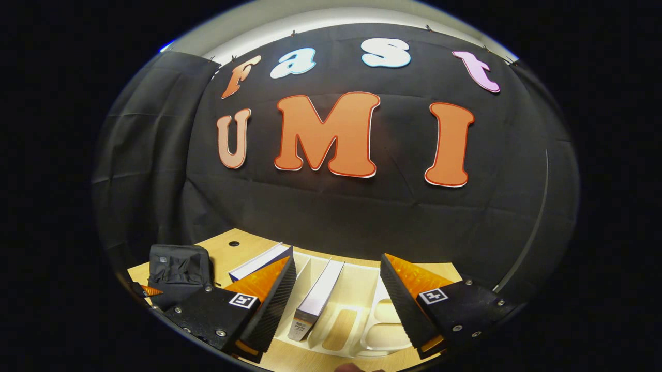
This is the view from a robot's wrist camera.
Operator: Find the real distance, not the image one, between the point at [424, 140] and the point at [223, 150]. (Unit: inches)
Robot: 33.4 in.
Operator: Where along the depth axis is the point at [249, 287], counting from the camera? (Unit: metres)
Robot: 0.084 m.
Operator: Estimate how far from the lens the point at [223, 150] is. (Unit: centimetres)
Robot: 67.2 cm.
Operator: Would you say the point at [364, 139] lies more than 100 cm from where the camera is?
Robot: No.
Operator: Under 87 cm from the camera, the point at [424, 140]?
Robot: Yes.
